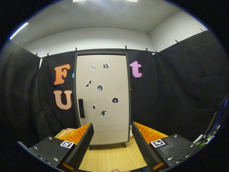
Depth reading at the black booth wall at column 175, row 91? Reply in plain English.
The black booth wall at column 175, row 91 sits 87.0 centimeters from the camera.
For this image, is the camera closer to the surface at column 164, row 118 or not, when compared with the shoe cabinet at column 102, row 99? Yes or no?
no
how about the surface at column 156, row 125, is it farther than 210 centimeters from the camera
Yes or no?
no
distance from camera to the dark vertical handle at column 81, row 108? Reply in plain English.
The dark vertical handle at column 81, row 108 has a depth from the camera of 40.5 centimeters.
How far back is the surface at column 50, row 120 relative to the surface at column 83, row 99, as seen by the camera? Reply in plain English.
Along the optical axis, the surface at column 50, row 120 is offset behind the surface at column 83, row 99 by 40.9 centimeters.
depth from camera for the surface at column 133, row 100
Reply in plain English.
Measured from the camera, the surface at column 133, row 100 is 105.8 centimeters away.
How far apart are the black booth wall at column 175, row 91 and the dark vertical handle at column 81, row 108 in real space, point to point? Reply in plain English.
From the black booth wall at column 175, row 91 to the dark vertical handle at column 81, row 108 it is 108.6 centimeters.
